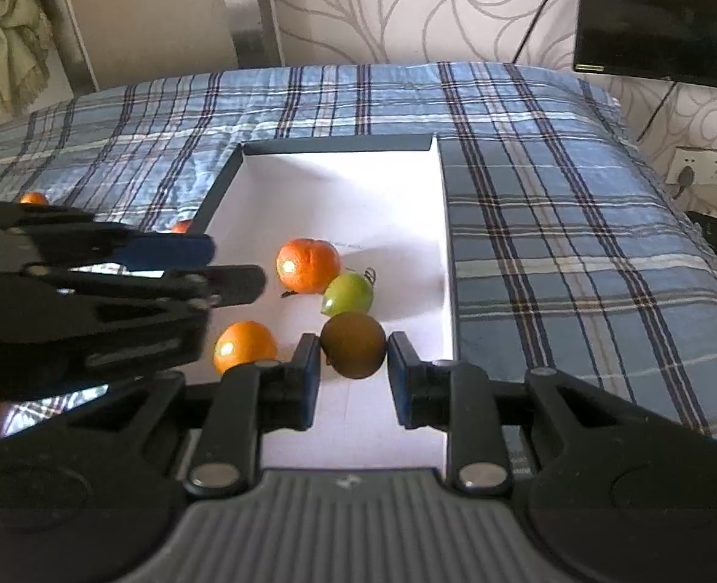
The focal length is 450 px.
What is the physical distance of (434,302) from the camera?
0.286 meters

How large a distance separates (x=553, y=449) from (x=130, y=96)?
0.636 metres

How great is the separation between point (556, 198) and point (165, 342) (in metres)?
0.324

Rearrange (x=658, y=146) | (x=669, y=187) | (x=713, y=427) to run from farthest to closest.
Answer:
(x=669, y=187) → (x=658, y=146) → (x=713, y=427)

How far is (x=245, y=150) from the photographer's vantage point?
37.7 cm

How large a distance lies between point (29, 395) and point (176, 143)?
1.415 feet

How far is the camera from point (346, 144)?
371 mm

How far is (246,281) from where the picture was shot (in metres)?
0.203

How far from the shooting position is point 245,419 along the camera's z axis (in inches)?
2.91

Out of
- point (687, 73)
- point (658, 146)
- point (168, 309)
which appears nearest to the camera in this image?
point (168, 309)

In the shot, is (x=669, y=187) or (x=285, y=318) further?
(x=669, y=187)

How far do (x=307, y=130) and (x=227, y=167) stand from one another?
5.35 inches

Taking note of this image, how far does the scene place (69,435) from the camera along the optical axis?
0.197 feet

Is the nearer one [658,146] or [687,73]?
[687,73]

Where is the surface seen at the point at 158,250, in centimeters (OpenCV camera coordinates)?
(-9.9, -1.8, 21.0)

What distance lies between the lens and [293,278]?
0.279m

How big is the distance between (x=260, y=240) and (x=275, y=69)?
0.305m

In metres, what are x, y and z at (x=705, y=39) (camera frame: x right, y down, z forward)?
(0.546, -0.364, 0.469)

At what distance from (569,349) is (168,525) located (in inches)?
9.83

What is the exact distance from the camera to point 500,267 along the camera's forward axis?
0.302 metres

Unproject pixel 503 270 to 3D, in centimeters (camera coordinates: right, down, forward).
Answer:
(9.8, -1.3, 30.0)

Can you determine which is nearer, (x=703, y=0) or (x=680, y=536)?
(x=680, y=536)

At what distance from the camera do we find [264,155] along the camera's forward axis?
0.381 meters
